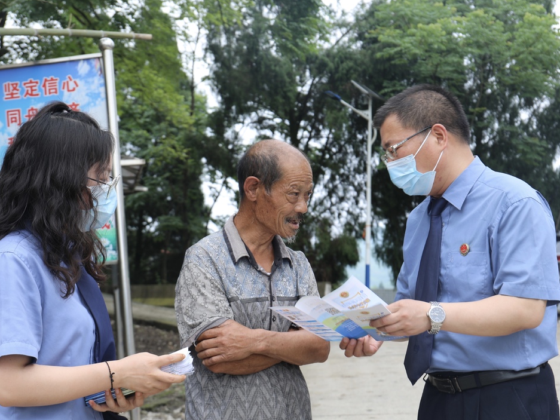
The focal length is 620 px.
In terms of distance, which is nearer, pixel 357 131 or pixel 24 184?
pixel 24 184

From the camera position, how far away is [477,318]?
6.53ft

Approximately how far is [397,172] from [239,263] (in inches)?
29.2

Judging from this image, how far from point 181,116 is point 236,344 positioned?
12.4m

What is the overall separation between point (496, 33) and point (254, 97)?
7586 millimetres

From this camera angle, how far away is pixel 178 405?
664 cm

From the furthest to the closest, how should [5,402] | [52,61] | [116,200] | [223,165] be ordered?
[223,165] > [52,61] > [116,200] > [5,402]

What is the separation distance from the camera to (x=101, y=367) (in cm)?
164

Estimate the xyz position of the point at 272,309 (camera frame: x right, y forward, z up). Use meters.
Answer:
(-0.03, 2.35, -0.38)

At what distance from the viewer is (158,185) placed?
1891 cm

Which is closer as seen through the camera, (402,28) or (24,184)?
(24,184)

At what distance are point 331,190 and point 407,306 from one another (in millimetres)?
19339

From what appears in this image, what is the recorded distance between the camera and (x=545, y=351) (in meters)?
2.16

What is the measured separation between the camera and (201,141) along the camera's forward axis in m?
18.7

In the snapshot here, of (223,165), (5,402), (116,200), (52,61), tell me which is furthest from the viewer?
(223,165)

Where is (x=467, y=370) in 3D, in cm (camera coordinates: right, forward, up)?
(67, 221, -57)

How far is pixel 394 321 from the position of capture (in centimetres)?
198

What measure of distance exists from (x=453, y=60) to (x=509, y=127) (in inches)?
109

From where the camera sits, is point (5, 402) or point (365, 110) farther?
point (365, 110)

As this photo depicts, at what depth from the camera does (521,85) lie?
64.5 feet

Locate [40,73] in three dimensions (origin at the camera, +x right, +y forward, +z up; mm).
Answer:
(-1696, 4337, 967)

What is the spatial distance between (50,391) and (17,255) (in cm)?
37

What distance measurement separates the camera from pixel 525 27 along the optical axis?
1842cm
